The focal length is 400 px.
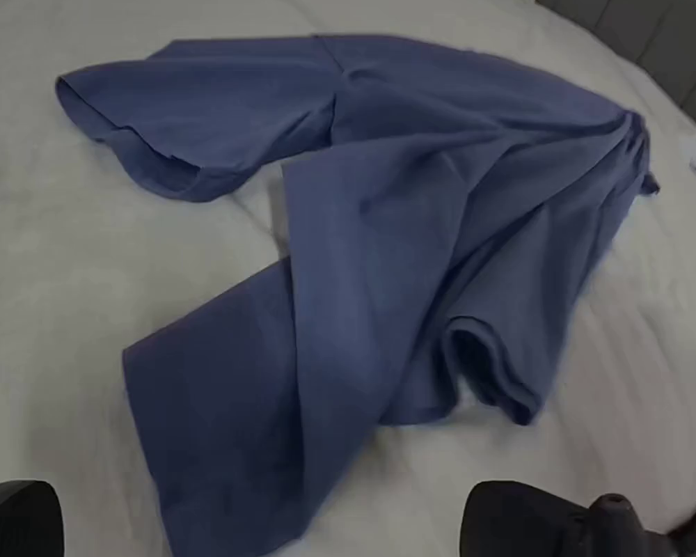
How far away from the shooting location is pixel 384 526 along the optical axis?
13.9 cm

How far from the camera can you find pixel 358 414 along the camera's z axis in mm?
147

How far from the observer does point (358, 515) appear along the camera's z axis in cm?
13.8

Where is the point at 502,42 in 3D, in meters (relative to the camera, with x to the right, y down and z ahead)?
(0.209, -0.290, 0.428)

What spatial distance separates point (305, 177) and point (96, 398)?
130 millimetres

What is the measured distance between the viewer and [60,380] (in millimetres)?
120

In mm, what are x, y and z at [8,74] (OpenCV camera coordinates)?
(-247, -165, 198)

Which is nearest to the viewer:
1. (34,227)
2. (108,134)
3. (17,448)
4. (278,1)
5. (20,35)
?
(17,448)

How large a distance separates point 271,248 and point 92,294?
0.271 ft

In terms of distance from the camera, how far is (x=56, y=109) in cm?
18.8

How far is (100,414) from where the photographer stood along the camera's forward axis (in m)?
0.121

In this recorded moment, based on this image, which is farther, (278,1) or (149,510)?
(278,1)

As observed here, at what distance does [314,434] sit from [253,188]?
0.122 m

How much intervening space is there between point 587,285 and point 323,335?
183mm

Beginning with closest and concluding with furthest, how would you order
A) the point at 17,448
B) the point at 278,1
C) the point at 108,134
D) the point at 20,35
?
the point at 17,448 < the point at 108,134 < the point at 20,35 < the point at 278,1

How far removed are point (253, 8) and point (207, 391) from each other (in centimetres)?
35.1

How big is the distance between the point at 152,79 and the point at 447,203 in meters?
0.182

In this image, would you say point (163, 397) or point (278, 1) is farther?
point (278, 1)

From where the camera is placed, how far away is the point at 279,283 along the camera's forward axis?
0.528 ft

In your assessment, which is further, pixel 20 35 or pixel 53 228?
pixel 20 35

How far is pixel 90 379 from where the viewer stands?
4.91 inches

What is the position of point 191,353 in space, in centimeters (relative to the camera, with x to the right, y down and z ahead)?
(-5.9, 2.9, 14.1)

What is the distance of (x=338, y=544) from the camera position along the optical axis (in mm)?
130
